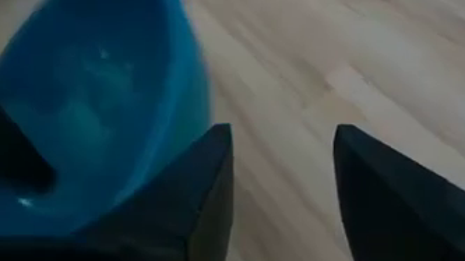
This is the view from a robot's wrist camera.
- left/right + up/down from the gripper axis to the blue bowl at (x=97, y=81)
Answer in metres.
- Move the gripper 0.092 metres to the left and 0.045 metres down.
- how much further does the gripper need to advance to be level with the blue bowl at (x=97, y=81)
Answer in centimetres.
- About 14.4 centimetres along the axis.
